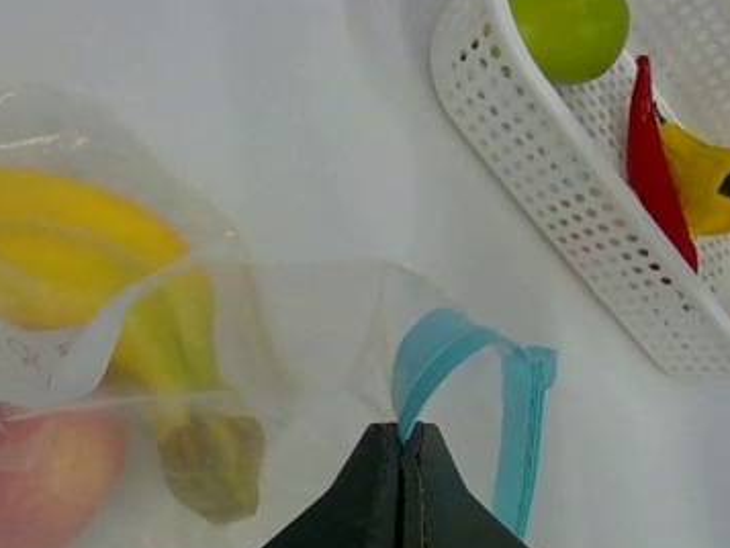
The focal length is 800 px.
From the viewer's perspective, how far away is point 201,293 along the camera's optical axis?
34.8 cm

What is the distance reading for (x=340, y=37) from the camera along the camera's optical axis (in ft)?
1.484

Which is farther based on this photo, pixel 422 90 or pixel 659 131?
pixel 659 131

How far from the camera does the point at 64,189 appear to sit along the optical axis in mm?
322

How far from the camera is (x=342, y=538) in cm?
8.9

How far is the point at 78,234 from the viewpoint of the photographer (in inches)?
12.50

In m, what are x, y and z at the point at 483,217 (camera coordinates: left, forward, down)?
(-0.071, 0.477, -0.033)

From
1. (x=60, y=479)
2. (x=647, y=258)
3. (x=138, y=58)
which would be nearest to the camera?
(x=60, y=479)

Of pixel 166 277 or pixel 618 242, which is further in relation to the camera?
pixel 618 242

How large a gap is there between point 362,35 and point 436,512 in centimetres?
39.9

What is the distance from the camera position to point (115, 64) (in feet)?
1.221

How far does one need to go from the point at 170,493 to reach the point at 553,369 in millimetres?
242

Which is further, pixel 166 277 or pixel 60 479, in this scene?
pixel 166 277

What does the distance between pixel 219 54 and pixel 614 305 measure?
0.917 ft

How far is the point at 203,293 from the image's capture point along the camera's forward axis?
0.349 m

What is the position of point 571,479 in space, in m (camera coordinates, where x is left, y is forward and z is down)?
(-0.122, 0.459, 0.121)

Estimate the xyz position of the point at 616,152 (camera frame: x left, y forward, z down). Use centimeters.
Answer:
(-17.8, 56.5, -8.5)

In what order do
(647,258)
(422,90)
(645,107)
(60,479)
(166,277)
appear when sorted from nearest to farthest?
1. (60,479)
2. (166,277)
3. (647,258)
4. (422,90)
5. (645,107)

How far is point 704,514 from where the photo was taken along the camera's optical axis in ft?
1.707

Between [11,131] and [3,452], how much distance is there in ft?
0.453

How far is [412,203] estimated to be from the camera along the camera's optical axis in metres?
0.448

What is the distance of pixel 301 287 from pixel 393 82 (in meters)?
0.145
